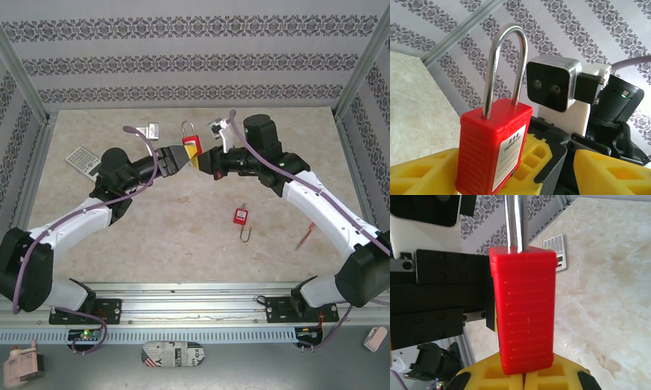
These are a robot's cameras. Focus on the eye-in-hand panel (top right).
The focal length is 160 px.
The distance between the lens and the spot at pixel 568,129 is 167 millimeters.
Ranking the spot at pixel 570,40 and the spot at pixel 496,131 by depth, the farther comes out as the spot at pixel 570,40.
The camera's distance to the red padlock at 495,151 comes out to 67 millimeters.
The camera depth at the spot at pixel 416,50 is 682 millimeters.
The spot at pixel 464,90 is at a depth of 754 millimeters.
